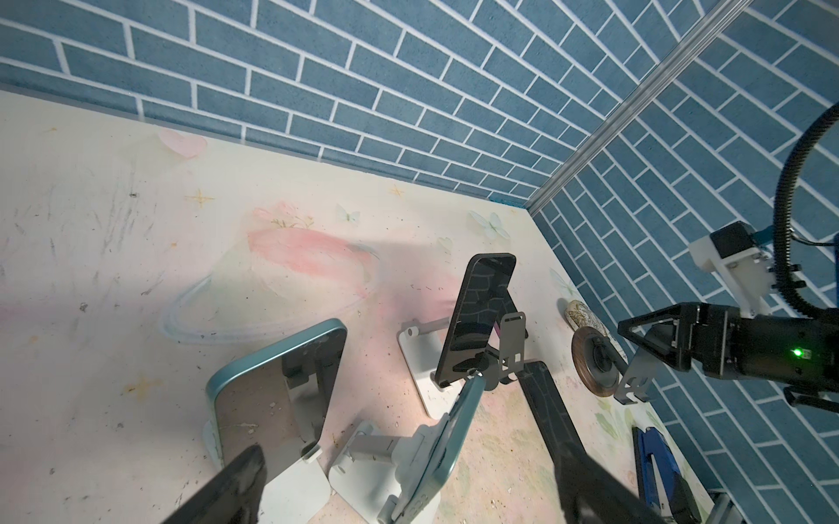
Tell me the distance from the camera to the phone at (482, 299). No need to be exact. The depth is 31 cm.
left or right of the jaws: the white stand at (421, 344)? Right for the white stand at (421, 344).
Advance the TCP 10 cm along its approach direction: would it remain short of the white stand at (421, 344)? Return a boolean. true
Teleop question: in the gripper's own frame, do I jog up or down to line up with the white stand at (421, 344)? Move the gripper down.
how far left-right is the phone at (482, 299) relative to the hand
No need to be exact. From here, 8 cm to the right.
